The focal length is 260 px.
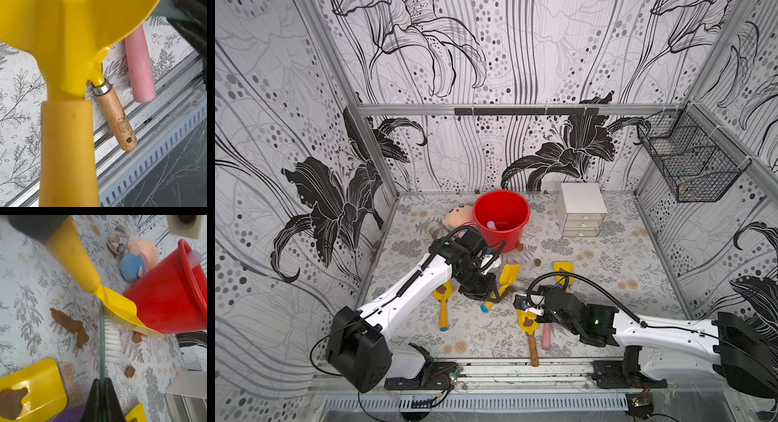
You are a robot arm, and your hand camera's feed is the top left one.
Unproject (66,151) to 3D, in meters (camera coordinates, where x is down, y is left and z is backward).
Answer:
(0.013, 0.012, -0.077)

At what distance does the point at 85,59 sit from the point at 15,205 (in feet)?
0.771

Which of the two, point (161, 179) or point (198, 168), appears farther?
point (198, 168)

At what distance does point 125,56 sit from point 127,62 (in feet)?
0.048

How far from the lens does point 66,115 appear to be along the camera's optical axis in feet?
0.255

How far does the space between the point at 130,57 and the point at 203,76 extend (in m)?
0.192

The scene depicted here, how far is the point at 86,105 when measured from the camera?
81 millimetres

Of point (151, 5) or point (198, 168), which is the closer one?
point (151, 5)

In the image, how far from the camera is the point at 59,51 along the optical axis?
81 mm

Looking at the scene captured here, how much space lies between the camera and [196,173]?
0.524m

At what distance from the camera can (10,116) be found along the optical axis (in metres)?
0.228

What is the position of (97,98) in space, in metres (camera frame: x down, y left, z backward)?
(-0.005, 0.008, -0.276)

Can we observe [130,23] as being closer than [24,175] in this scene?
Yes

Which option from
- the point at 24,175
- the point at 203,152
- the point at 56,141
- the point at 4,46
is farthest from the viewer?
the point at 203,152

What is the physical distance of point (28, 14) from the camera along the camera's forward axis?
0.084 meters

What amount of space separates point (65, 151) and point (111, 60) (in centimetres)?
21.9

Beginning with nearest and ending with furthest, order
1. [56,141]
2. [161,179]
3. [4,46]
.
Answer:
[56,141], [4,46], [161,179]

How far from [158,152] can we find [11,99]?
26.2cm

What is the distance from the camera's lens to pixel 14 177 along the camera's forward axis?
0.255 metres

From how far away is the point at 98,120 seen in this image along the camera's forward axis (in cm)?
30.7

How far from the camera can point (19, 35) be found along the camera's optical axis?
8.3 cm

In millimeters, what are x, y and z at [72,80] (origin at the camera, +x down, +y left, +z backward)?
(-7, 10, -81)

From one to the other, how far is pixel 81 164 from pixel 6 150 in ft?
0.604
